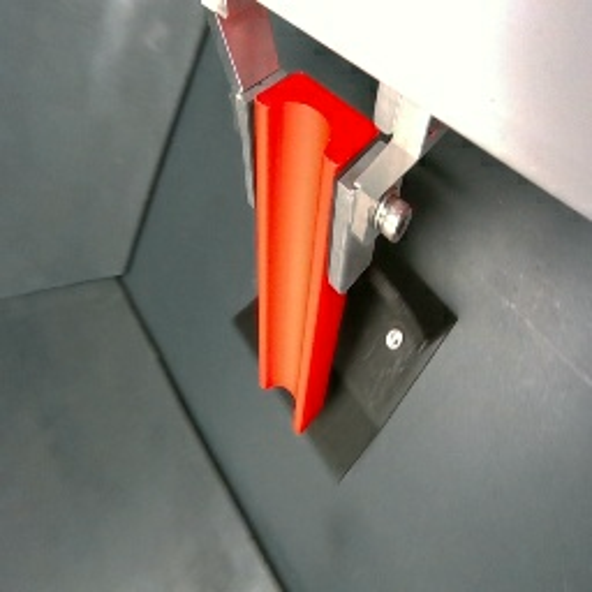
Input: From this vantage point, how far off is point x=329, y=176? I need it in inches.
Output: approx. 4.7 inches
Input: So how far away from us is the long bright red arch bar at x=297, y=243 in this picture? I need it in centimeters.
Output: approx. 16.8 centimeters
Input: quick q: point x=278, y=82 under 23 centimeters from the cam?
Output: yes
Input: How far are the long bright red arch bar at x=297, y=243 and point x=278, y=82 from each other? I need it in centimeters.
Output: approx. 5.3 centimeters
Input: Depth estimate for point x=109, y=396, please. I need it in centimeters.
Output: approx. 38.0 centimeters
